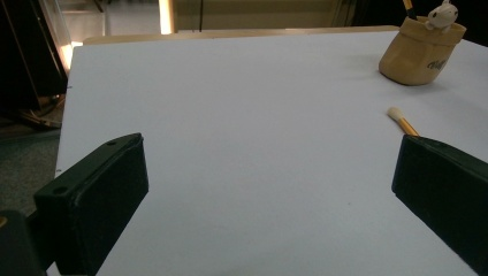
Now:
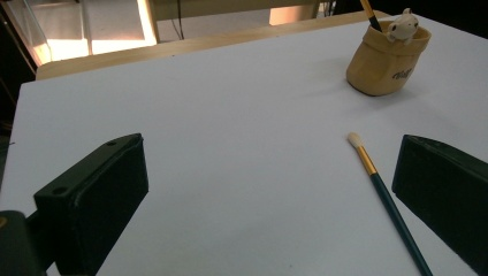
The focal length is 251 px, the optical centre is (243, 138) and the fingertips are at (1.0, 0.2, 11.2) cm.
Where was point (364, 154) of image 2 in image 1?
[406, 125]
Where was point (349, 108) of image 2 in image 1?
[385, 92]
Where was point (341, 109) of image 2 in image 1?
[377, 92]
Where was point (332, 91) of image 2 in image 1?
[366, 78]
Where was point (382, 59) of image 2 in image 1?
[419, 47]
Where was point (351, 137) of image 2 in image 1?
[392, 111]
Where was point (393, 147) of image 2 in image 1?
[431, 125]
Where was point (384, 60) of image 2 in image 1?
[421, 48]
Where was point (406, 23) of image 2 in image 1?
[447, 11]
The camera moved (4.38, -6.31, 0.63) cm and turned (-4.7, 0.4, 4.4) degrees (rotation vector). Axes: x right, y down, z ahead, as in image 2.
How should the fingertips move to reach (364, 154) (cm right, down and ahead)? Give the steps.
In image 1: (406, 125)
Lens distortion: small
Without the rotation = (406, 125) rotated by (4.7, -0.4, -4.4) degrees = (403, 92)
Shift in y = 92 - 154 = -62 px
Pixels from centre = 92 - 138 = -46 px
Depth = (focal length * move down - pixels from centre * move ahead) / shift = (251 * (-6.31) - (-46) * 0.63) / (-62) = (-1583.81 - (-28.98)) / (-62) = -1554.83 / (-62) = 25.1 cm
Right of the camera = (x - centre x) * depth / focal length = (364 - 243) * 25.1 / 251 = 12.1 cm
Down from the camera = (y - centre y) * depth / focal length = (154 - 138) * 25.1 / 251 = 1.6 cm
Offset = (right, down, depth) - fingertips = (12.1, 1.6, 25.1) - (1.0, 0.2, 11.2) = (11.1, 1.4, 13.9) cm
Would closing now pinch that exact spot? no
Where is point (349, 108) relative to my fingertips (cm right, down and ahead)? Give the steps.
In image 1: (385, 92)
Lens distortion: small
Without the rotation = (385, 92) rotated by (4.7, -0.4, -4.4) degrees = (381, 60)
Shift in y = 60 - 108 = -48 px
Pixels from centre = 60 - 138 = -78 px
Depth = (focal length * move down - pixels from centre * move ahead) / shift = (251 * (-6.31) - (-78) * 0.63) / (-48) = (-1583.81 - (-49.14)) / (-48) = -1534.67 / (-48) = 32.0 cm
Right of the camera = (x - centre x) * depth / focal length = (349 - 243) * 32.0 / 251 = 13.5 cm
Down from the camera = (y - centre y) * depth / focal length = (108 - 138) * 32.0 / 251 = -3.8 cm
Offset = (right, down, depth) - fingertips = (13.5, -3.8, 32.0) - (1.0, 0.2, 11.2) = (12.5, -4.0, 20.8) cm
Would closing now pinch that exact spot? no
